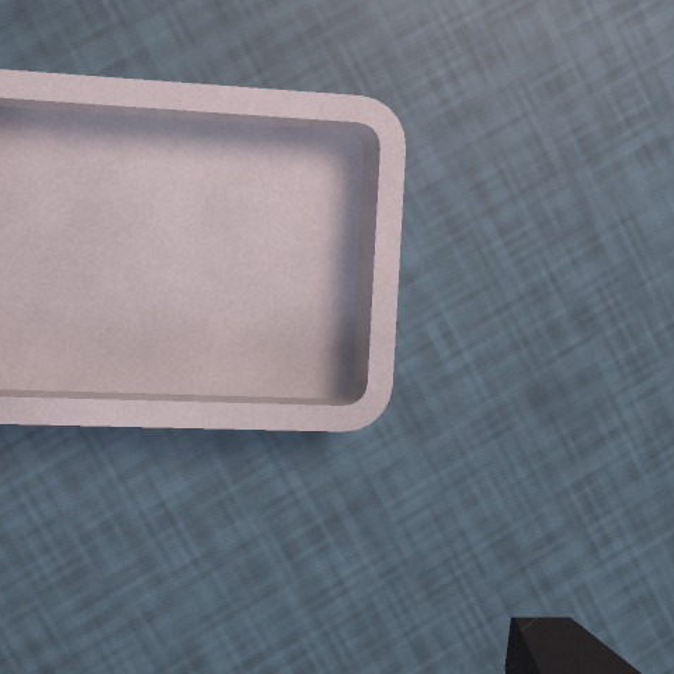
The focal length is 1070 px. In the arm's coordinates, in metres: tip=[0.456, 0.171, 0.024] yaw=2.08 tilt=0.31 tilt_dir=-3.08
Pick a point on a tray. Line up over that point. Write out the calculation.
Tray: pixel (164, 254)
Where the gripper would land: (132, 452)
Gap right in the image ~ 0.007 m
Gap up in the image ~ 0.045 m
Image right, in the arm's axes = (cos(yaw), sin(yaw)) = (cos(2.08), sin(2.08)) = (-0.487, 0.873)
Image up, in the arm's axes = (-sin(yaw), cos(yaw)) = (-0.873, -0.487)
Move = gap right * image right + gap up * image up = 0.007 * (-0.487, 0.873) + 0.045 * (-0.873, -0.487) = (-0.043, -0.016) m
Target = tip + move = (0.456, 0.171) + (-0.043, -0.016) = (0.413, 0.155) m
Distance to move = sqrt((-0.043)**2 + (-0.016)**2) = 0.046 m
Already lined up (within 0.02 m)? 0.046 >= 0.02, so no
